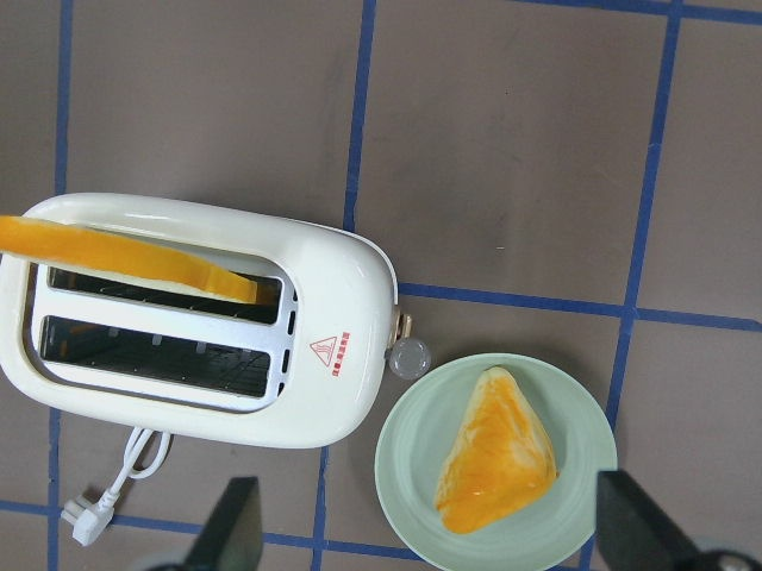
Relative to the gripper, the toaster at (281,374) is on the left.
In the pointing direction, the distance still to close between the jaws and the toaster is 0.148 m.
